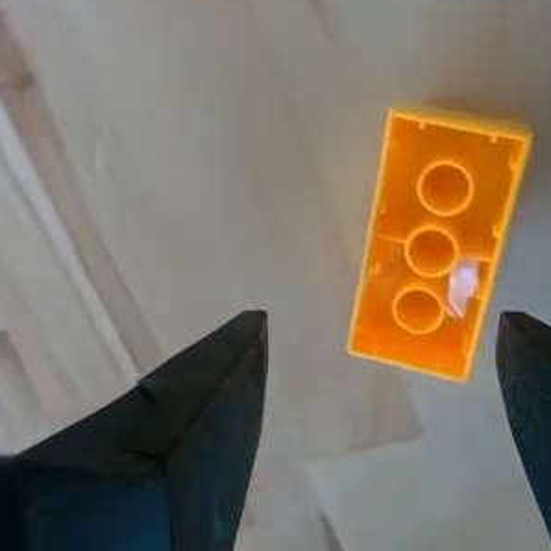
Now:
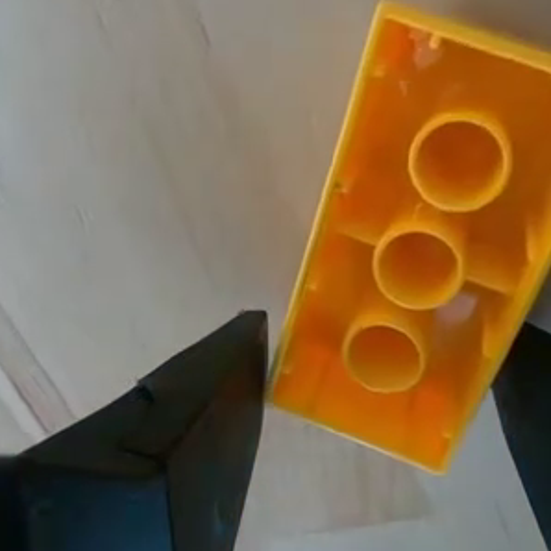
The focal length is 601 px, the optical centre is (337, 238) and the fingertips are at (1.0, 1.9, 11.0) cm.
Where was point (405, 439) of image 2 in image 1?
[436, 360]
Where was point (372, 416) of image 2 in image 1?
[414, 349]
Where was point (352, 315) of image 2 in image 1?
[398, 286]
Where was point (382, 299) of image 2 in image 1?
[414, 273]
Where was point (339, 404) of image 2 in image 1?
[393, 343]
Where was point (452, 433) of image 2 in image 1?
[467, 352]
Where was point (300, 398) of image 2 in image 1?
[368, 343]
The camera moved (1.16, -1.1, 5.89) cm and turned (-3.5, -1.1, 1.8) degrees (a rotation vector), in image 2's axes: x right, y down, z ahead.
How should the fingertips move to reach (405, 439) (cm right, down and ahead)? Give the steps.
Same point in image 1: (436, 360)
Lens distortion: small
Corrected for the turn = (436, 360) rotated by (3.5, 1.1, -1.8) degrees = (450, 319)
Disparity in y = 319 − 439 = -120 px
Pixels from centre = 319 − 238 = 81 px
Depth = (focal length × move down − pixels from centre × move ahead) / disparity = (601 × (-1.1) − 81 × 5.89) / (-120) = (-661.1 − 477.09) / (-120) = -1138.19 / (-120) = 9.5 cm
Right of the camera = (x − centre x) × depth / focal length = (405 − 337) × 9.5 / 601 = 1.1 cm
Down from the camera = (y − centre y) × depth / focal length = (439 − 238) × 9.5 / 601 = 3.2 cm
From the fingertips = (right, down, depth) − fingertips = (1.1, 3.2, 9.5) − (1.0, 1.9, 11.0) = (0.1, 1.3, -1.5) cm
Between the fingers? yes
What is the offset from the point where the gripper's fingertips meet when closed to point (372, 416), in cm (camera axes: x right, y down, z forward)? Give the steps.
Same point in image 1: (414, 349)
Lens distortion: small
Corrected for the turn = (414, 349) rotated by (3.5, 1.1, -1.8) degrees = (428, 309)
Disparity in y = 309 − 416 = -107 px
Pixels from centre = 309 − 238 = 71 px
Depth = (focal length × move down − pixels from centre × move ahead) / disparity = (601 × (-1.1) − 71 × 5.89) / (-107) = (-661.1 − 418.19) / (-107) = -1079.29 / (-107) = 10.1 cm
Right of the camera = (x − centre x) × depth / focal length = (372 − 337) × 10.1 / 601 = 0.6 cm
Down from the camera = (y − centre y) × depth / focal length = (416 − 238) × 10.1 / 601 = 3.0 cm
From the fingertips = (right, down, depth) − fingertips = (0.6, 3.0, 10.1) − (1.0, 1.9, 11.0) = (-0.4, 1.1, -0.9) cm
Between the fingers? yes
